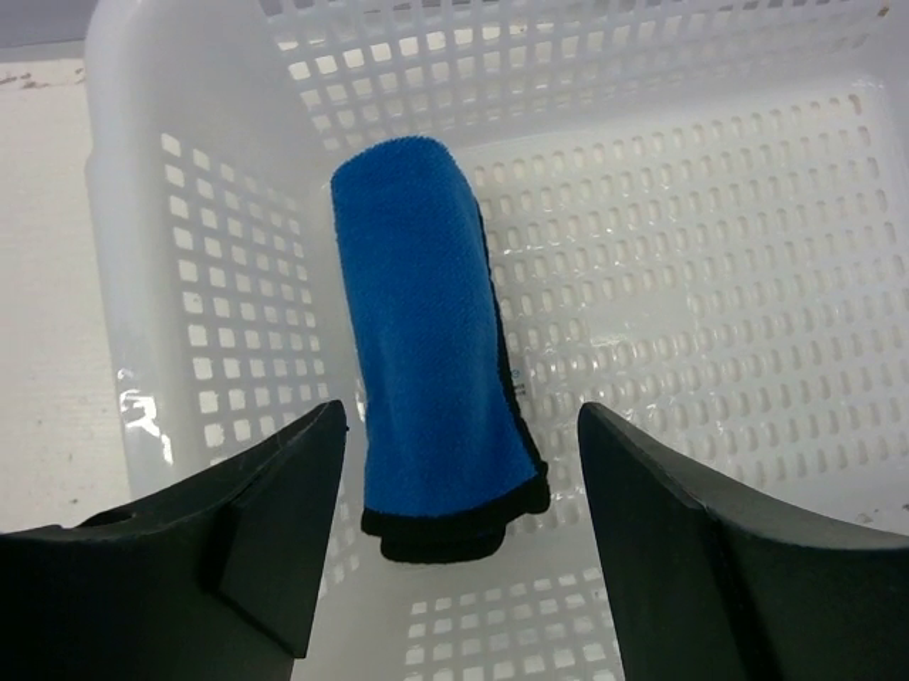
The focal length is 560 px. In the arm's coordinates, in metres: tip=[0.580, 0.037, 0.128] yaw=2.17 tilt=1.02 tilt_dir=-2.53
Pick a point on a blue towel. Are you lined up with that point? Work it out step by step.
Blue towel: at (456, 467)
Spot straight below the gripper: (465, 420)
Error right in the picture: about -0.003 m
Error up in the picture: about -0.017 m
Picture right, in the arm's axes = (cos(yaw), sin(yaw)) = (cos(2.17), sin(2.17)) = (-0.564, 0.826)
Picture up, in the arm's axes = (-sin(yaw), cos(yaw)) = (-0.826, -0.564)
Move = error right * picture right + error up * picture up = -0.003 * (-0.564, 0.826) + (-0.017) * (-0.826, -0.564) = (0.016, 0.007) m
Goal = tip + move = (0.580, 0.037) + (0.016, 0.007) = (0.596, 0.044) m
Distance to move = sqrt(0.016^2 + 0.007^2) = 0.017 m
Lined up (within 0.02 m)? 0.017 < 0.02, so yes
